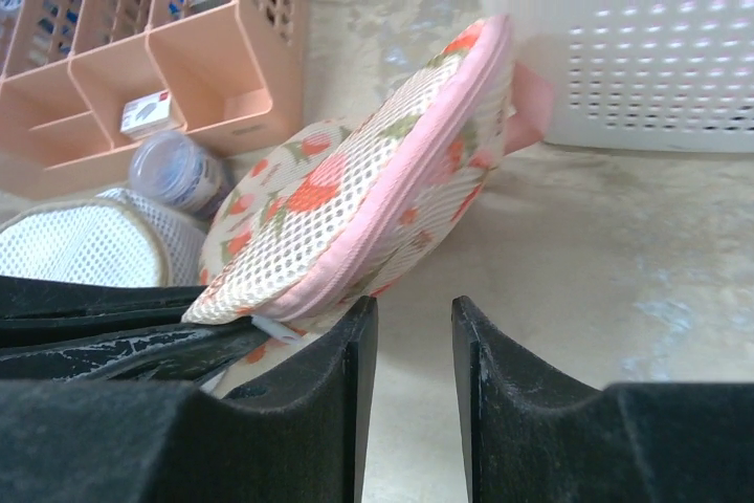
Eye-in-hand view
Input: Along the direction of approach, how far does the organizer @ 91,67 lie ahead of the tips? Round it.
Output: Roughly 27 cm ahead of the tips.
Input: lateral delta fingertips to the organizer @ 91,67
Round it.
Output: Approximately 27 cm left.
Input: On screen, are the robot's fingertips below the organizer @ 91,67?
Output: Yes.
